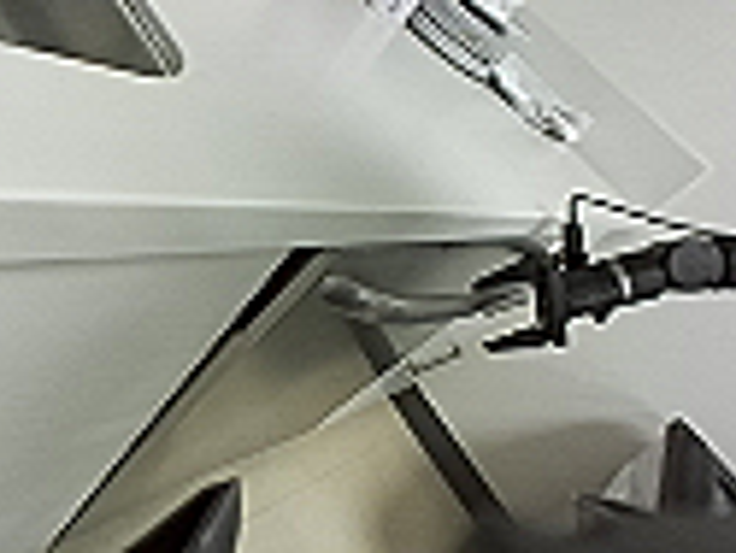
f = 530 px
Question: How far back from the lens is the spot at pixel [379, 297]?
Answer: 490 mm.

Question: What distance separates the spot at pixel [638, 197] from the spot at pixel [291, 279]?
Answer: 1084 mm.

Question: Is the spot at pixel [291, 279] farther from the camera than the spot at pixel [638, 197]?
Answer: No.

